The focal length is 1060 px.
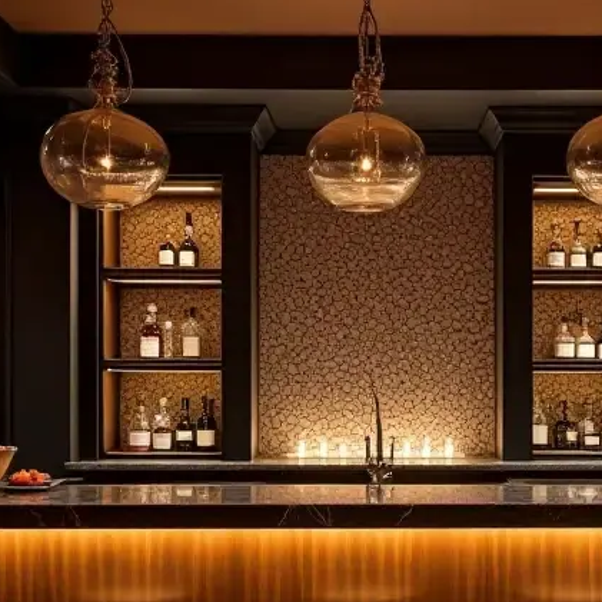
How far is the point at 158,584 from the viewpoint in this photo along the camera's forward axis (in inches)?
114

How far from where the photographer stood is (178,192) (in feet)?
19.1

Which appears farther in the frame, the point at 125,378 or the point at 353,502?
the point at 125,378

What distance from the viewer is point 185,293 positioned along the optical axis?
590 cm

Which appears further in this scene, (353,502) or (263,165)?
(263,165)

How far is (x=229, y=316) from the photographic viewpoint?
5.52 m

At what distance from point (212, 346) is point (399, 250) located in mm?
1162

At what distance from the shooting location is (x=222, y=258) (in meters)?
5.60

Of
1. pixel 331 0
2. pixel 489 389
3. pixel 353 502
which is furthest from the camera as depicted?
pixel 489 389

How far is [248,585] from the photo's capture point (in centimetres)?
289

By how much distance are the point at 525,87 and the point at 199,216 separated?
6.20 ft

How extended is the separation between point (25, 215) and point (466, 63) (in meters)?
2.29

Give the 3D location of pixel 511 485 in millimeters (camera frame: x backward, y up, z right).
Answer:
(-3154, -562, 641)

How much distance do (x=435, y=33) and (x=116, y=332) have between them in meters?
2.28

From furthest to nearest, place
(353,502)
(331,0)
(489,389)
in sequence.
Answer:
(489,389) → (331,0) → (353,502)

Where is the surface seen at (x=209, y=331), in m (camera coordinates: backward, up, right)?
(-5.88, -0.18, -0.50)

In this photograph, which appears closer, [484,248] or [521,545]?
[521,545]

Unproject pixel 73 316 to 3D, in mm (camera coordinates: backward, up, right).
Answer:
(-5385, -91, -1122)

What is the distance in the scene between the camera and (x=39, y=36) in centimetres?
526

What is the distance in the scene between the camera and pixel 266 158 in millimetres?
6025

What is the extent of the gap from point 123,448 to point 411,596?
3.09 metres

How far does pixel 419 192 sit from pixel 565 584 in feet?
11.2

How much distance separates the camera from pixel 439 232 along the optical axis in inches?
233
